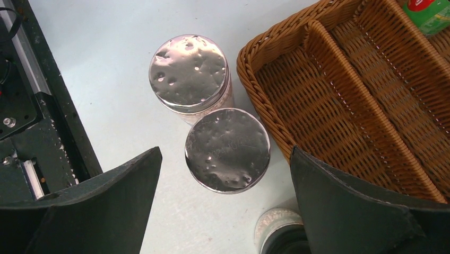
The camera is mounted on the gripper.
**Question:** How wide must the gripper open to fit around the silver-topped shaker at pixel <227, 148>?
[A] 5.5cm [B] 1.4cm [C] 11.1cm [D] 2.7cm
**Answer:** A

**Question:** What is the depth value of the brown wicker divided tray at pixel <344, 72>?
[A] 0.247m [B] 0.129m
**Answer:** A

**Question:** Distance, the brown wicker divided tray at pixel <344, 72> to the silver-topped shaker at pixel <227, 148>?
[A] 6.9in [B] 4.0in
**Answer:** A

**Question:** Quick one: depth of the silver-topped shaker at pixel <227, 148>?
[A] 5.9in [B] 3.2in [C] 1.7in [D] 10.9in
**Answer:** A

